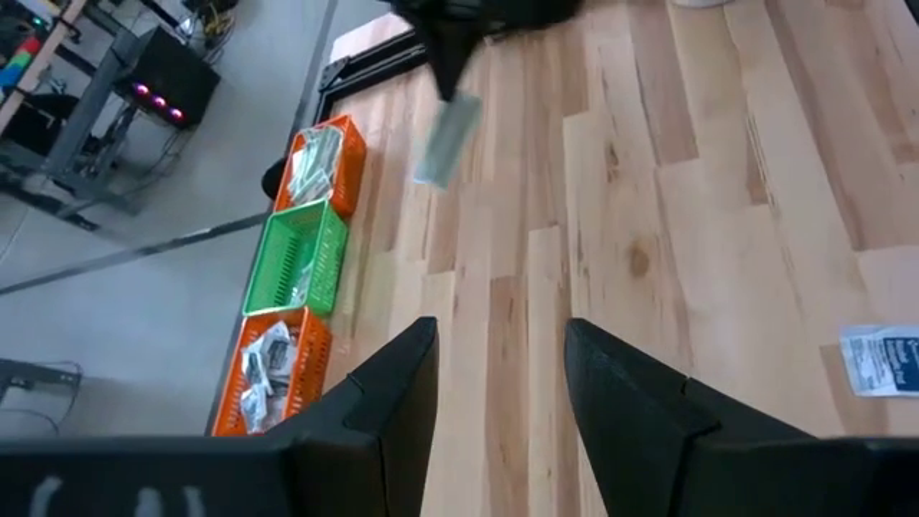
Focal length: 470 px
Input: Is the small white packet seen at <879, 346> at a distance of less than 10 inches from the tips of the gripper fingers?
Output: Nope
